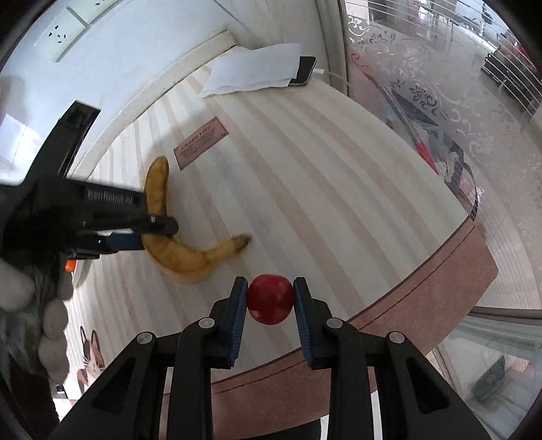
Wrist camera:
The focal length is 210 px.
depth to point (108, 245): 165 mm.
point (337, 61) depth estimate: 297 mm.
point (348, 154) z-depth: 178 mm.
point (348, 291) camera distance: 151 mm.
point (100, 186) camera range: 97 mm.
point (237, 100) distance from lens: 240 mm.
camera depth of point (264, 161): 201 mm.
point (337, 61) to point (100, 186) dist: 438 mm.
